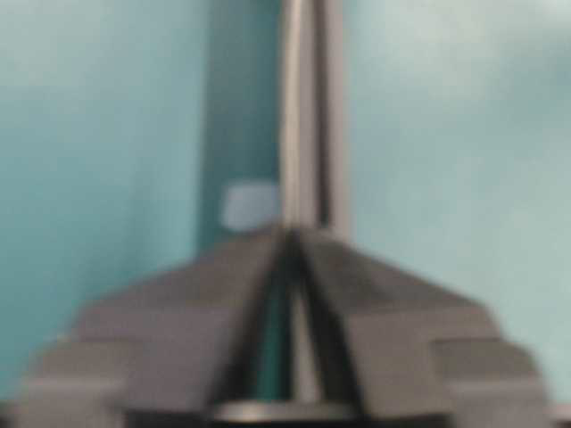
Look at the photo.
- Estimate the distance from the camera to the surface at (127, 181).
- 21.1 cm
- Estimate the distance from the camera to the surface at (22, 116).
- 20.9 cm
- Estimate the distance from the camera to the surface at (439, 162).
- 25.2 cm
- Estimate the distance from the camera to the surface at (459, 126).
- 26.3 cm
